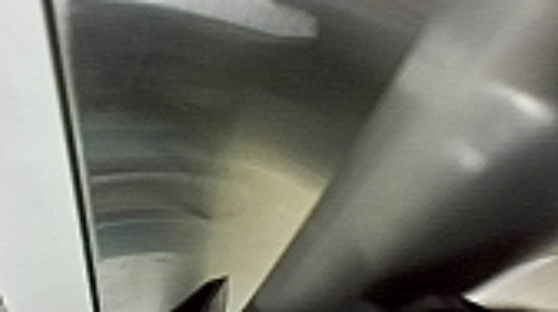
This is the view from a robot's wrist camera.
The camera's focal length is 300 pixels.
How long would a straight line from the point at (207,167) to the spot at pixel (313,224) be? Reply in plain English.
Straight line: 85 mm.
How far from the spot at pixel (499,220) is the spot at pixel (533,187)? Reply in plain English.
About 18 mm, straight-line.
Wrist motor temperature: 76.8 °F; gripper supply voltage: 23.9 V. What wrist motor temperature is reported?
76.8 °F
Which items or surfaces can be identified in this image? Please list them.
A white panel with a dark edge, a broad grey diagonal shape, a curved shiny surface with a yellowish area, and a dark pointed shape are in view.
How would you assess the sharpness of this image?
The image is blurry, with little fine detail visible.
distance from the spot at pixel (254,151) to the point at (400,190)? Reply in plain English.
Close to 93 mm.
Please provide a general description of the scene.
The photo is a close view of smooth grey surfaces with a metallic sheen, including a broad diagonal shape on the right. A flat white panel with a dark edge runs along the left side, and a yellowish area lies near the centre. A small dark pointed shape is visible at the bottom edge.
